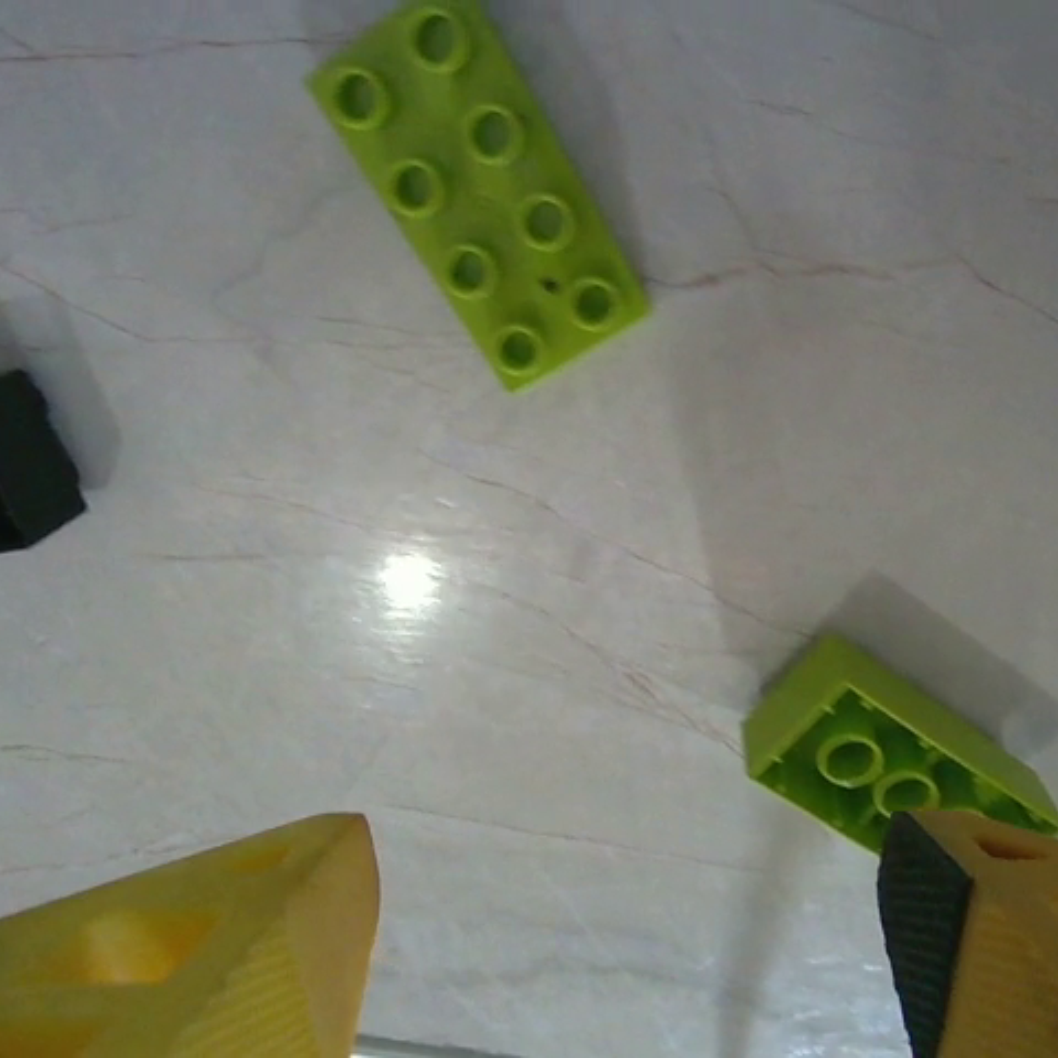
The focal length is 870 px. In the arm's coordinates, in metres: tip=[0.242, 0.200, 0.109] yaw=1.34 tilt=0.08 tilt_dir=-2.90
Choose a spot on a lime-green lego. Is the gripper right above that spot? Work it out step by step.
Lime-green lego: at (433, 109)
Going straight down, the gripper lands at: (641, 520)
Offset right in the picture ≈ -0.034 m
Offset up in the picture ≈ 0.079 m
Picture right, in the arm's axes = (cos(yaw), sin(yaw)) = (cos(1.34), sin(1.34)) = (0.229, 0.973)
Picture up, in the arm's axes = (-sin(yaw), cos(yaw)) = (-0.973, 0.229)
Move = offset right × picture right + offset up × picture up = -0.034 × (0.229, 0.973) + 0.079 × (-0.973, 0.229) = (-0.085, -0.015) m
Target = tip + move = (0.242, 0.200) + (-0.085, -0.015) = (0.157, 0.185) m
Length of the move = √((-0.085)² + (-0.015)²) = 0.086 m
Lined up (within 0.02 m)? 0.086 ≥ 0.02, so no
